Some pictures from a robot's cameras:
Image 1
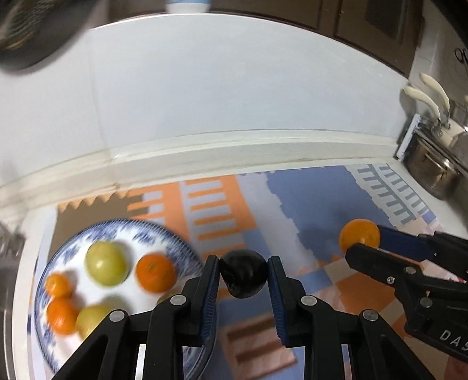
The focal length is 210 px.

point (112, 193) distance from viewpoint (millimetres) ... 273
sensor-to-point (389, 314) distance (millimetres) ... 162
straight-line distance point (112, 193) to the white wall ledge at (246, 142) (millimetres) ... 225
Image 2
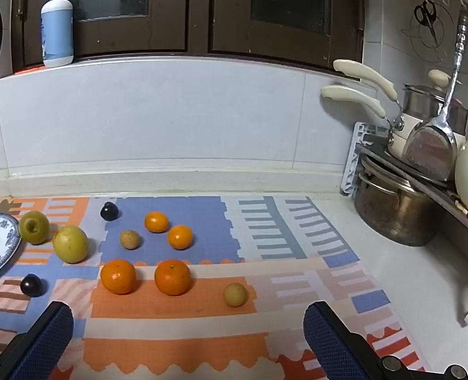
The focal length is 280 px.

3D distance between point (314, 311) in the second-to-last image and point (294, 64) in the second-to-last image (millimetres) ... 326
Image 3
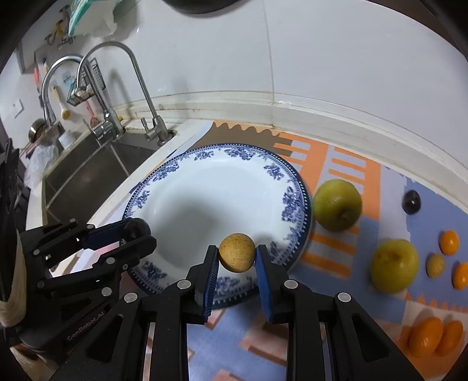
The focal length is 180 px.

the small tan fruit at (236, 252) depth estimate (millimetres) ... 109
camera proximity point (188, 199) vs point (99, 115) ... point (188, 199)
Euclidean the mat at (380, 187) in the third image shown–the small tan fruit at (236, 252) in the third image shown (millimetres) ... 206
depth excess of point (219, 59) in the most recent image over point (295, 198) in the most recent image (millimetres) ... 72
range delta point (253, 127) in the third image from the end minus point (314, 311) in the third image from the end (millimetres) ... 266
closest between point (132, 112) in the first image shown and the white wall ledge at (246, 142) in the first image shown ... point (132, 112) in the first image shown
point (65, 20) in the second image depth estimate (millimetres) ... 361
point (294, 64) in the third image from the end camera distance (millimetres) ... 272
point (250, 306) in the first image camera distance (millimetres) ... 179
